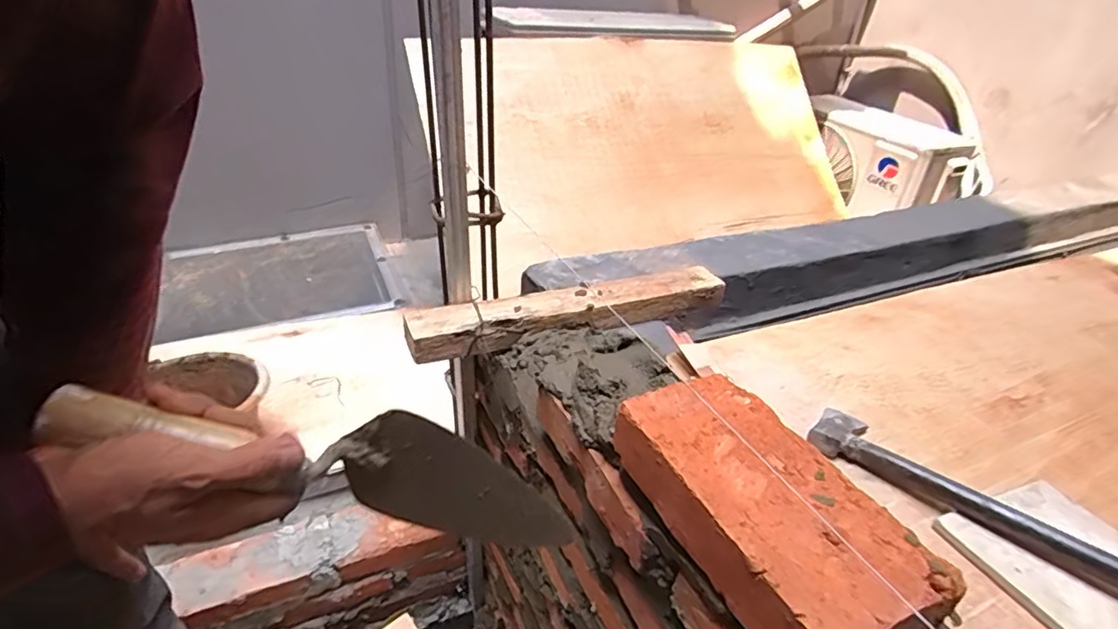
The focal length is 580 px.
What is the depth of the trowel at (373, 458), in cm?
35.7
